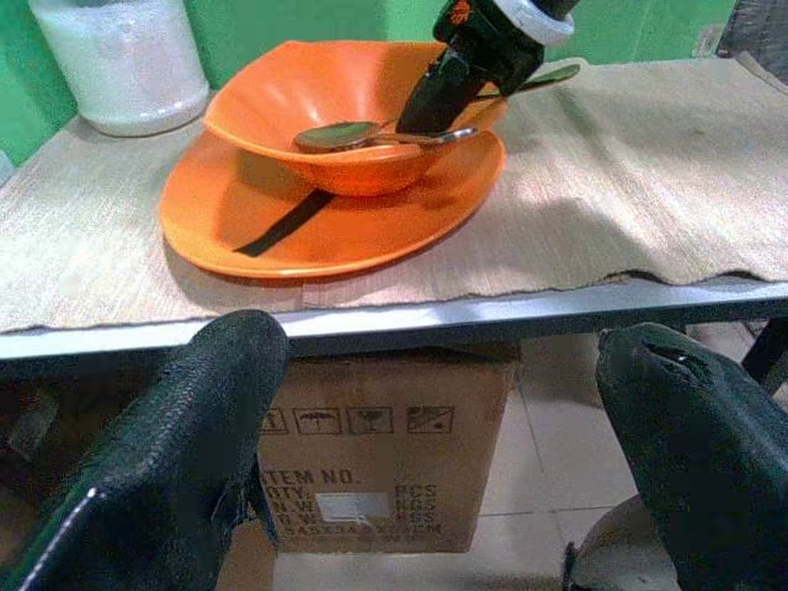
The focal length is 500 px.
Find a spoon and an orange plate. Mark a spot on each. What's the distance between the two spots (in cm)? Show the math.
Spoon: at (351, 134), depth ≈ 33.8 cm
Orange plate: at (225, 193), depth ≈ 32.1 cm
Gap across the image ≈ 9.0 cm
Depth gap = 33.8 - 32.1 = 1.7 cm
Total distance = sqrt(gap across the image^2 + depth gap^2) = sqrt(9.0^2 + 1.7^2) = 9.2 cm
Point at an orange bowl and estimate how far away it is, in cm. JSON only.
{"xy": [302, 86], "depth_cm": 36.2}
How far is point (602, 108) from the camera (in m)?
0.41
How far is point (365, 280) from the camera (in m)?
0.27
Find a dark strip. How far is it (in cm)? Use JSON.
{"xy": [318, 197], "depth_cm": 31.7}
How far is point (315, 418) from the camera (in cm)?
51.3
